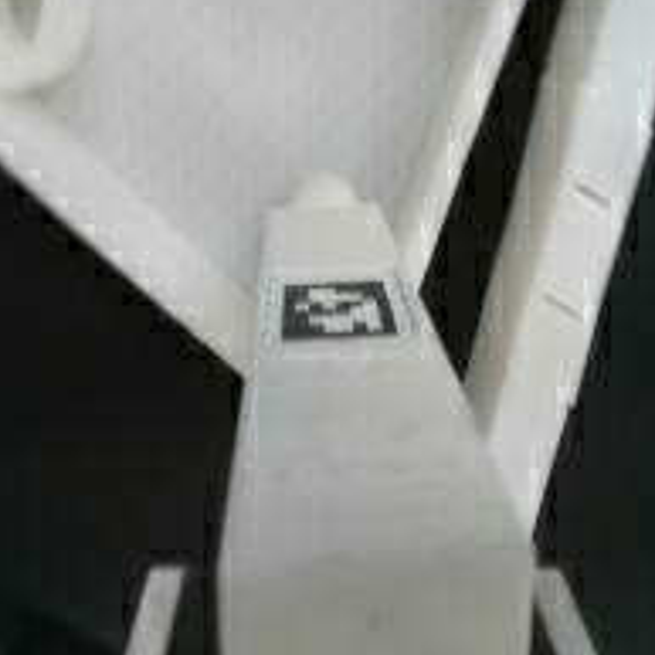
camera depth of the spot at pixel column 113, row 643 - 21.3 cm.
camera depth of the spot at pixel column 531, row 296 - 16.0 cm.
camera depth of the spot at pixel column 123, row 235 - 17.1 cm.
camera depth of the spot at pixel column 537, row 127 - 17.3 cm.
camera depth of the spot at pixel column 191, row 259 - 18.2 cm.
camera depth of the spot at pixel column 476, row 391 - 18.2 cm.
